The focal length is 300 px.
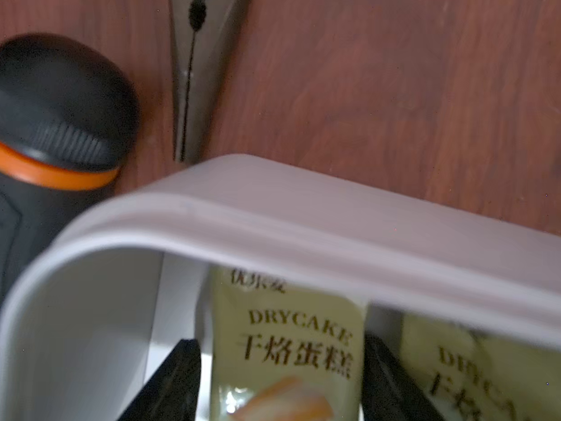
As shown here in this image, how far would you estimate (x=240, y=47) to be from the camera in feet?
0.27

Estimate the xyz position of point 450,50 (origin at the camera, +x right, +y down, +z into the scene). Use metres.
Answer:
(0.047, -0.041, 0.080)

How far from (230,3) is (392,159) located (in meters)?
0.06

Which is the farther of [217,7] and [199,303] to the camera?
[199,303]

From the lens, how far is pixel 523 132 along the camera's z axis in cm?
8.4

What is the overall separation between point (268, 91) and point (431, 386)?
8.4 cm

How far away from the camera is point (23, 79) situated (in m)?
0.06

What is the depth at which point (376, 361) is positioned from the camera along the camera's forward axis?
84mm

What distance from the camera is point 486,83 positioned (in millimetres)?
81

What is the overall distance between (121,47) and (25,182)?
43 millimetres

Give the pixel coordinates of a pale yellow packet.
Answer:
(297,322)

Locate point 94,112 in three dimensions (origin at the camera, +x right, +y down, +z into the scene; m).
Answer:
(-0.042, -0.021, 0.068)

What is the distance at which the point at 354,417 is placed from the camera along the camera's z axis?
79 millimetres

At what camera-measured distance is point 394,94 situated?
3.28 inches

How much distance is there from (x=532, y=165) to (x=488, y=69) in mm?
29

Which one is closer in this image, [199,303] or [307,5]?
[307,5]

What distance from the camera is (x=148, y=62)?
0.09 m

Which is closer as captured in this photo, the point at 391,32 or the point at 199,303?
the point at 391,32
